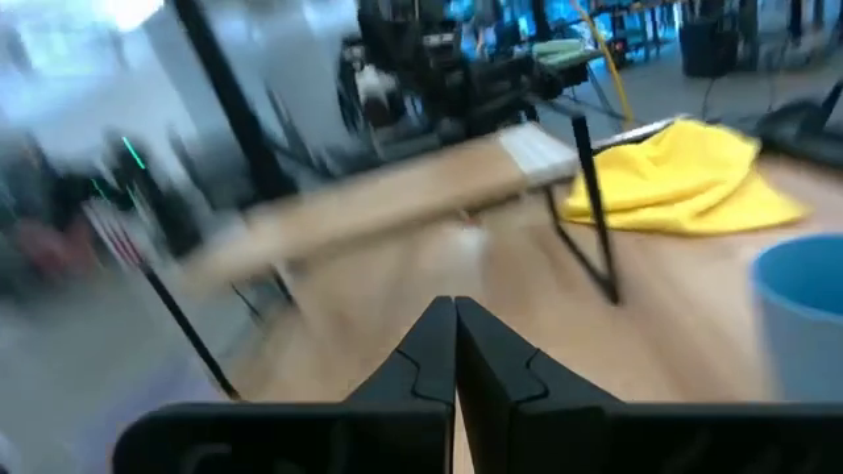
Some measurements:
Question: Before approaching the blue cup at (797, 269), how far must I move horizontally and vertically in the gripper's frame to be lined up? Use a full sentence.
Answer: It's 202 mm to the right and 44 mm down in the gripper's frame.

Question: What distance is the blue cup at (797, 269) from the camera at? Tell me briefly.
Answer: Approximately 239 mm.

